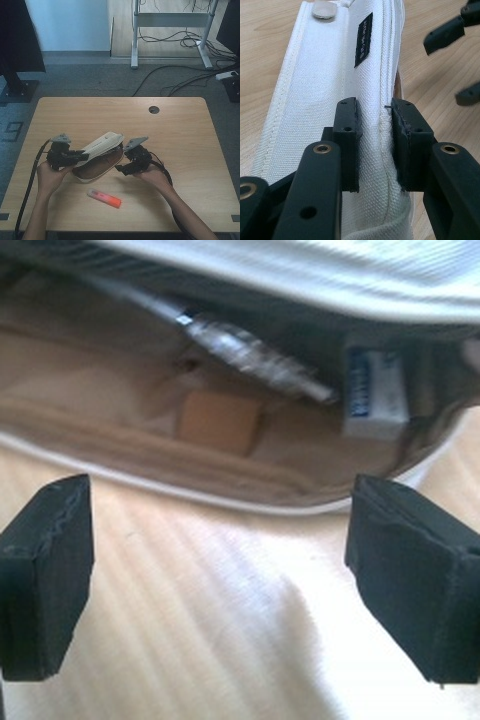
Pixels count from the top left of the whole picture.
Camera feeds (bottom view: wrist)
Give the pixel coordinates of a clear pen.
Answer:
(238, 346)

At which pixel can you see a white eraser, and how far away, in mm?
(371, 390), 160 mm

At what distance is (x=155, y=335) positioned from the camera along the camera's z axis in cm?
17.8

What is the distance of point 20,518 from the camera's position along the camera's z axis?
0.242 ft

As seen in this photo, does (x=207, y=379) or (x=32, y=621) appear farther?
(x=207, y=379)

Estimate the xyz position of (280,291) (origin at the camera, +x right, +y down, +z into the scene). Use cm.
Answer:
(1.0, -4.7, 11.0)

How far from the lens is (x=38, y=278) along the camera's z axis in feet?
0.612

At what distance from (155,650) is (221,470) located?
0.207 ft

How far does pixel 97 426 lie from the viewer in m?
0.158

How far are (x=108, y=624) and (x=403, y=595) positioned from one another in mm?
90

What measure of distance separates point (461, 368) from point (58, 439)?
0.475ft

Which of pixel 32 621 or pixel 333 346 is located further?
pixel 333 346

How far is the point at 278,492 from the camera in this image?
5.97 inches

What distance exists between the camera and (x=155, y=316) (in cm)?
18.1

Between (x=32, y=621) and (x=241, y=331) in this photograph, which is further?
(x=241, y=331)

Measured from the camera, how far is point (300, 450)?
0.159m

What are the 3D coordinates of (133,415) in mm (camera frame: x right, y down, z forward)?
(-41, -25, 161)

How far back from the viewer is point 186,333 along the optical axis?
0.174 metres

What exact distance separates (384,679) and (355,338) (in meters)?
0.119
